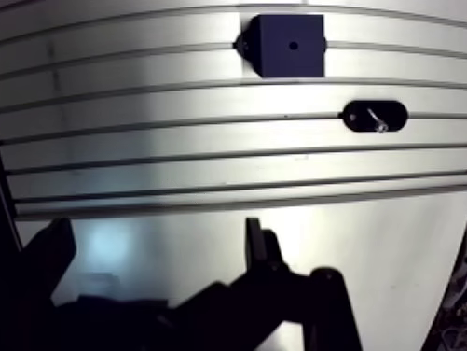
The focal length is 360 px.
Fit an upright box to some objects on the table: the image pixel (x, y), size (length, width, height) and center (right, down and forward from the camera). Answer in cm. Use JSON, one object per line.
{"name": "black square block", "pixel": [275, 45], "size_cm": [9.0, 7.2, 7.3], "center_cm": [5.9, -15.7, 41.3]}

